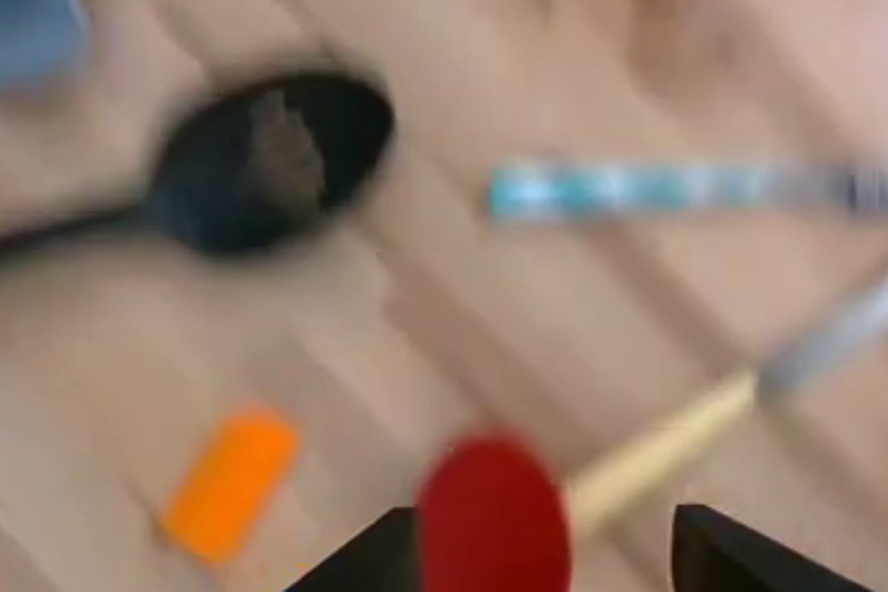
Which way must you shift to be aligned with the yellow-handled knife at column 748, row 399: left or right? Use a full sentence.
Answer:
To grasp the yellow-handled knife at column 748, row 399, the jaws have to slide right.
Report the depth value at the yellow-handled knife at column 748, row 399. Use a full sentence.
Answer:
The estimated depth of the yellow-handled knife at column 748, row 399 from the camera is 32.2 cm.
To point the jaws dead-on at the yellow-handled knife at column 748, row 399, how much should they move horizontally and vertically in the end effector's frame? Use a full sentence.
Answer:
In the tool frame, pointing the fingers straight at the yellow-handled knife at column 748, row 399 calls for a shift of 9.5 cm right and 5.3 cm down.
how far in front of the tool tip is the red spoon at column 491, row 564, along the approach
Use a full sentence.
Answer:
The forward distance from the fingertips along the gripper's pointing direction to the red spoon at column 491, row 564 is 17.4 cm.
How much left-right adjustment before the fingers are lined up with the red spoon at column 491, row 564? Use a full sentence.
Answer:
The left-right offset of the red spoon at column 491, row 564 with respect to the end effector is 1.0 cm left.
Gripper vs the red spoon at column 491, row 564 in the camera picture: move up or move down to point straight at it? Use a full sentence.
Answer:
In the wrist camera frame, the gripper points at the red spoon at column 491, row 564 by going down.
